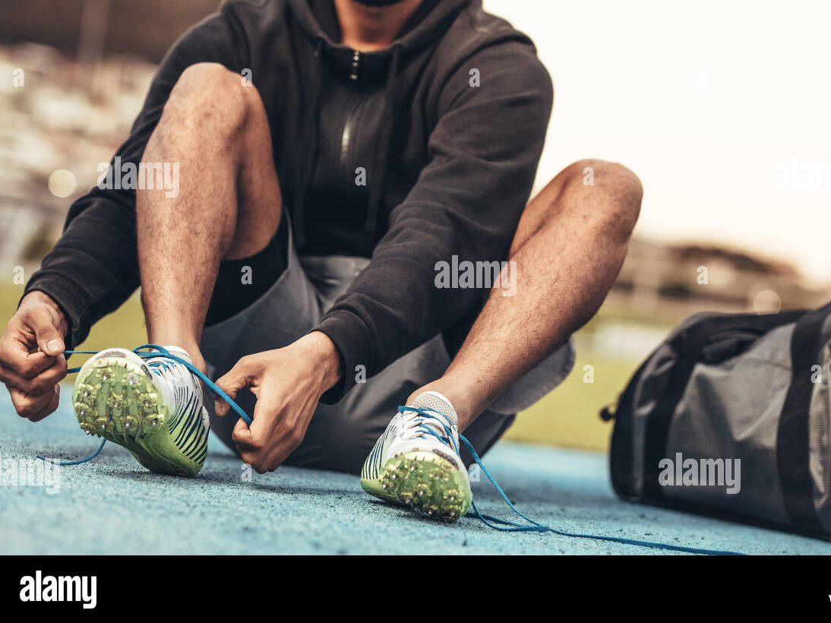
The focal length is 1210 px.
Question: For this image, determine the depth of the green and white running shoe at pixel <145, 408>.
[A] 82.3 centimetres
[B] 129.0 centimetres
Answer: B

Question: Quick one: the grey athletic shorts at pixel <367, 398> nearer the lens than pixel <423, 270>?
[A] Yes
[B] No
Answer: B

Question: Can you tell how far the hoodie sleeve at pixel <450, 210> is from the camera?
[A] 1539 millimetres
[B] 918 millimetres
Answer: A

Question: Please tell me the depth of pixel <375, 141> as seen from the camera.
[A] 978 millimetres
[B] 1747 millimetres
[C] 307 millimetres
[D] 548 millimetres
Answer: B

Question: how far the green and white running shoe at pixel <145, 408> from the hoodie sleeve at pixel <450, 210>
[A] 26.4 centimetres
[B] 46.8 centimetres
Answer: B

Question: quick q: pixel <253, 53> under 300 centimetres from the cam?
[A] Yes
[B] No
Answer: A

